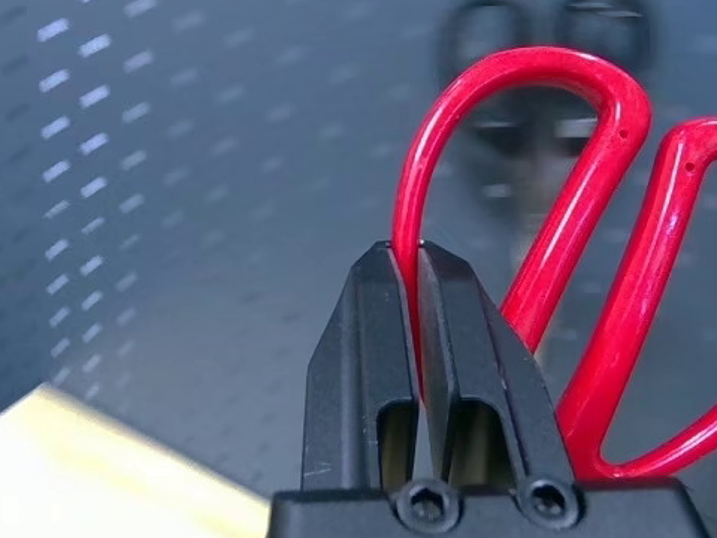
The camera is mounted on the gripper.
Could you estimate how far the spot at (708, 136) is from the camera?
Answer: about 12.4 cm
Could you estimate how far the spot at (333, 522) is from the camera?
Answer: about 6.6 cm
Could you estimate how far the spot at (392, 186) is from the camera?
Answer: about 24.4 cm
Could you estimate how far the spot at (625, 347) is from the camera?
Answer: about 12.2 cm
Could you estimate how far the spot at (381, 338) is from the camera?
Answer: about 10.5 cm
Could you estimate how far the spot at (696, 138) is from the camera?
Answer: about 12.4 cm
